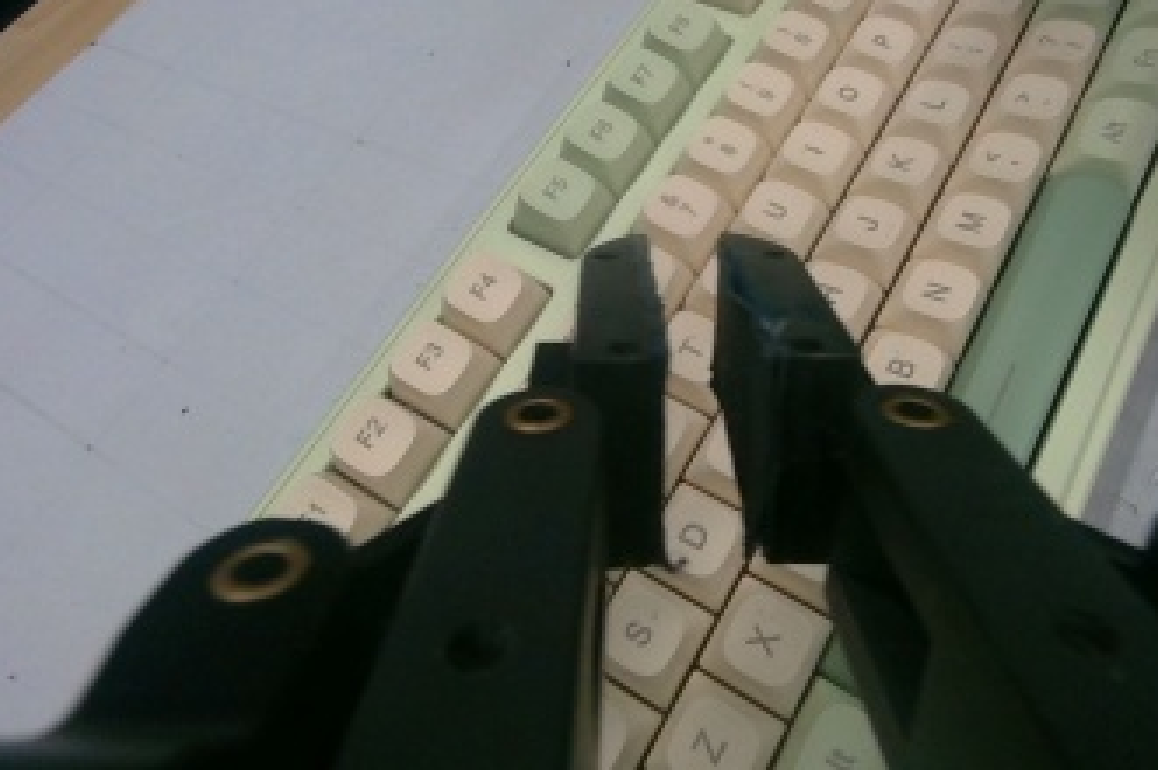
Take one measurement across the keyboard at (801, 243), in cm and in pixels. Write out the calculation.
Real size ≈ 13.7 cm
Endpoints: (585, 88), (1100, 457)
Apparent size = √((1100 - 585)² + (457 - 88)²) = 634 px
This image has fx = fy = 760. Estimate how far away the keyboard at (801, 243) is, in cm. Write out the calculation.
Depth = focal length · real size / apparent size = 760 · 13.7 / 634 = 16.4 cm
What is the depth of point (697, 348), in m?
0.154
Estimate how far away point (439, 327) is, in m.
0.158
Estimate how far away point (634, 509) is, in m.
0.086
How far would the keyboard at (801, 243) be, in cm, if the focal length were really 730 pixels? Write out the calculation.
Depth = focal length · real size / apparent size = 730 · 13.7 / 634 = 15.8 cm
